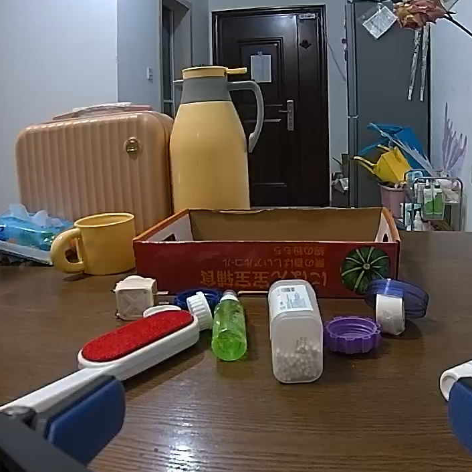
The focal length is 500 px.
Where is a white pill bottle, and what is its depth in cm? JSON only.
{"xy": [295, 328], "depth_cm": 39.4}
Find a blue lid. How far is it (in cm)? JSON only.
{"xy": [414, 301], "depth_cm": 48.7}
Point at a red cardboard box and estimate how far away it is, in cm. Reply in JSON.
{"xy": [240, 249], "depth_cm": 59.0}
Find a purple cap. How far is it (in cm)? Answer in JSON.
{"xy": [347, 334], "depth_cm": 46.8}
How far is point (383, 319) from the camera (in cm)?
47.8
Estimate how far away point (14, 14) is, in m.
2.78
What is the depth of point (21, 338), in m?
0.50
